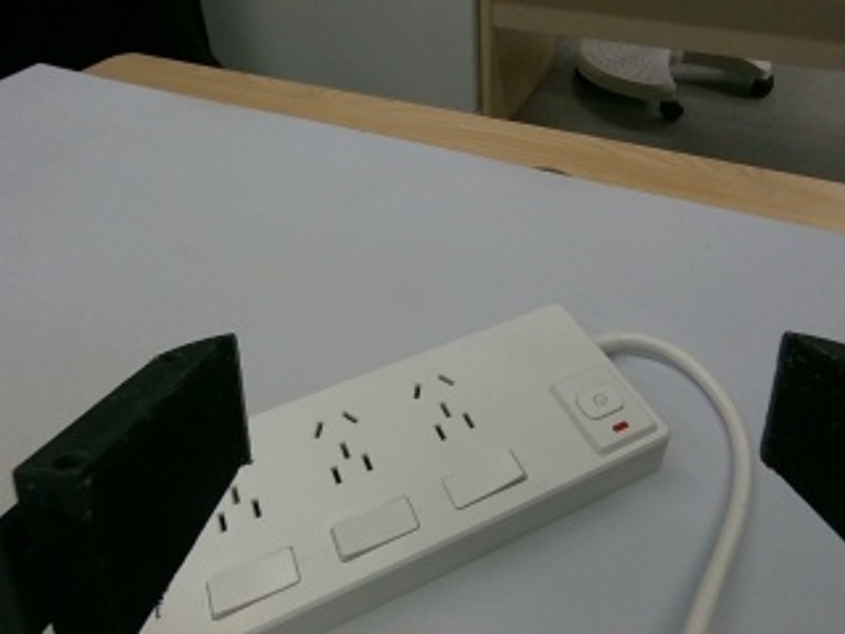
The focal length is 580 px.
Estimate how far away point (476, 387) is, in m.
0.25
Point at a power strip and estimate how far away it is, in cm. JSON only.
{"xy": [421, 463], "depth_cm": 22.2}
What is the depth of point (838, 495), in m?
0.08
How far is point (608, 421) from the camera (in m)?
0.23
